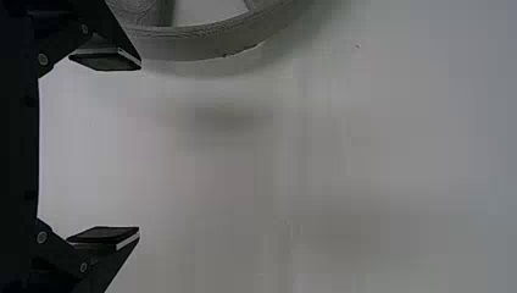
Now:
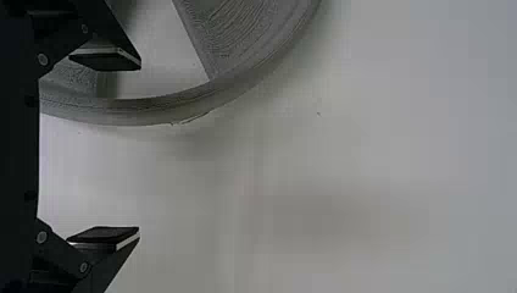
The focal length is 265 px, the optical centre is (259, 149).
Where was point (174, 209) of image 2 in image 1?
[229, 142]
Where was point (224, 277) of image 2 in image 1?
[280, 206]
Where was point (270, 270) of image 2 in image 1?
[323, 198]
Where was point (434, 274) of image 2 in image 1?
[492, 200]
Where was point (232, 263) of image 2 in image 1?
[286, 192]
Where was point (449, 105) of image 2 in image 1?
[490, 28]
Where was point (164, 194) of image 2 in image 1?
[219, 129]
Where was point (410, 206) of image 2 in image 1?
[458, 132]
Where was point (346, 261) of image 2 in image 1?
[398, 189]
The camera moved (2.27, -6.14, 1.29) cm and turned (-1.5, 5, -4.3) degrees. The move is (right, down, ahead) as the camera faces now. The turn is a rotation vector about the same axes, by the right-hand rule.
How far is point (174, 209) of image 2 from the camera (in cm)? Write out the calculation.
Match in image 1: (229, 142)
Lens distortion: small
Corrected for the turn = (229, 142) rotated by (1.5, -5, 4.3) degrees = (206, 132)
Parallax in y = 132 − 209 = -77 px
Pixels from centre = 132 − 149 = -17 px
Depth = (focal length × move down − pixels from centre × move ahead) / parallax = (265 × (-6.14) − (-17) × 1.29) / (-77) = (-1627.1 − (-21.93)) / (-77) = -1605.17 / (-77) = 20.8 cm
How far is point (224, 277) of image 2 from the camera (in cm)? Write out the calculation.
Match in image 1: (280, 206)
Lens distortion: small
Corrected for the turn = (280, 206) rotated by (1.5, -5, 4.3) degrees = (253, 199)
Parallax in y = 199 − 277 = -78 px
Pixels from centre = 199 − 149 = 50 px
Depth = (focal length × move down − pixels from centre × move ahead) / parallax = (265 × (-6.14) − 50 × 1.29) / (-78) = (-1627.1 − 64.5) / (-78) = -1691.6 / (-78) = 21.7 cm
